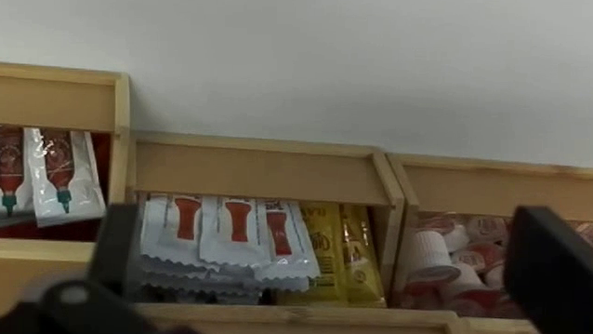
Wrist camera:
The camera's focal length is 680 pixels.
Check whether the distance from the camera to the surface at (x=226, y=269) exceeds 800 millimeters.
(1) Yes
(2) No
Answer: (2) No
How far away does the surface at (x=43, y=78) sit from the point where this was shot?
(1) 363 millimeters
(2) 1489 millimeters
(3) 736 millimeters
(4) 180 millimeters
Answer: (1) 363 millimeters
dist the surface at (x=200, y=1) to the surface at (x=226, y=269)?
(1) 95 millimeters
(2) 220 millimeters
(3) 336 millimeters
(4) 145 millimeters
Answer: (4) 145 millimeters
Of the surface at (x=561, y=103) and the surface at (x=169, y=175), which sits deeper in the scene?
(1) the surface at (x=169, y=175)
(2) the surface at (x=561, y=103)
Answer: (2) the surface at (x=561, y=103)
